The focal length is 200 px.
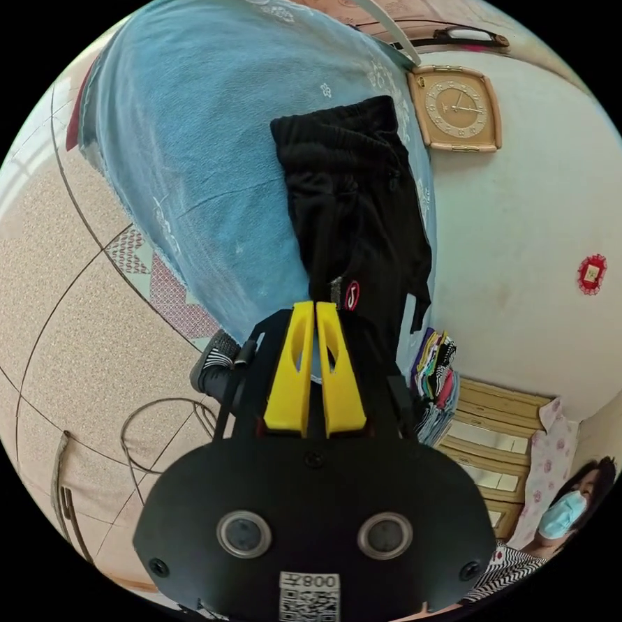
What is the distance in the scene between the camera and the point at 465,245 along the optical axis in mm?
948

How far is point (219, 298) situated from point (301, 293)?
14.0cm

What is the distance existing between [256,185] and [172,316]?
0.687m

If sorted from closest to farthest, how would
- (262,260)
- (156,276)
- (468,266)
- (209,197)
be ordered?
(209,197) < (262,260) < (156,276) < (468,266)

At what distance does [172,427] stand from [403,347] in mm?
1197

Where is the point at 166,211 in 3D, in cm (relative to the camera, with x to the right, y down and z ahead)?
(-18.0, -12.2, 18.5)

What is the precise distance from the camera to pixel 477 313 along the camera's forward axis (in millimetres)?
1200

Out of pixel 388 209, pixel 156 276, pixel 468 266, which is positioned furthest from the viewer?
pixel 468 266

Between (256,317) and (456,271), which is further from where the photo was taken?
(456,271)

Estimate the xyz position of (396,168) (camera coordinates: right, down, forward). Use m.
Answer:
(0.156, -0.264, 0.285)

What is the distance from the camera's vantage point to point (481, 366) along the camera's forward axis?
1.555 metres

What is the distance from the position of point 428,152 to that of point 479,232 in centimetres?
54.8

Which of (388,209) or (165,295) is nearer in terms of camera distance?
(388,209)

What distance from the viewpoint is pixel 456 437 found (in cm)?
156.4

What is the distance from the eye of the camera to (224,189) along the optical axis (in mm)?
142

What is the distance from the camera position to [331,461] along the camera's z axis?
0.046 metres

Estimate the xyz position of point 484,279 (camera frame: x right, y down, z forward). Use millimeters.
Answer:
(1171, -215, 997)

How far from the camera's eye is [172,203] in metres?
0.160

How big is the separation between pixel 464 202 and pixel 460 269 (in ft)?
1.558

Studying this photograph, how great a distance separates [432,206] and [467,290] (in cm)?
72.0

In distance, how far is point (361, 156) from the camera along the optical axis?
0.591ft

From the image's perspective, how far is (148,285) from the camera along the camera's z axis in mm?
543
